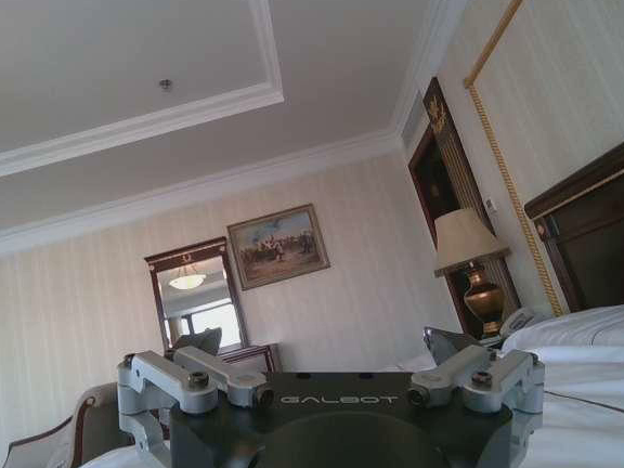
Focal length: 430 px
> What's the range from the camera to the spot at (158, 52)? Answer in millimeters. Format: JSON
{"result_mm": 2361}
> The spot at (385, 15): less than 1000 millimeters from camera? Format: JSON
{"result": false}
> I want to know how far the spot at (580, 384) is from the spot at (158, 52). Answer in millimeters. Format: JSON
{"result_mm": 2483}
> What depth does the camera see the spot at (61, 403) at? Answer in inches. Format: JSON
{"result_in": 133.7}
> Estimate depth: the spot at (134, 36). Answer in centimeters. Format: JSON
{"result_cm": 219.9}
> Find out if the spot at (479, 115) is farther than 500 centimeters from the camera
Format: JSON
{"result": false}
